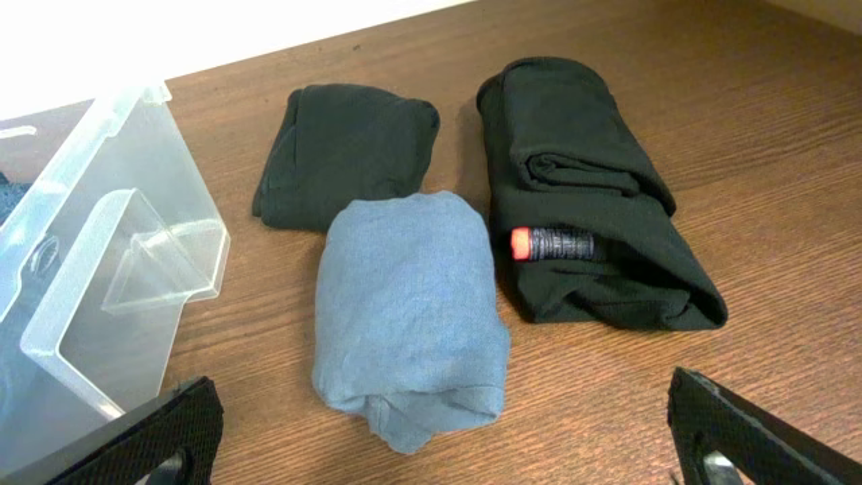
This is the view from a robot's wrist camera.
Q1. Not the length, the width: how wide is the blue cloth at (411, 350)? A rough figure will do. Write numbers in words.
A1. ninety millimetres

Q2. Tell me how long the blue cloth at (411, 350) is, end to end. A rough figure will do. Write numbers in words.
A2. one hundred twenty-six millimetres

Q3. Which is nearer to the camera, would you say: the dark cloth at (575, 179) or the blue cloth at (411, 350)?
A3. the blue cloth

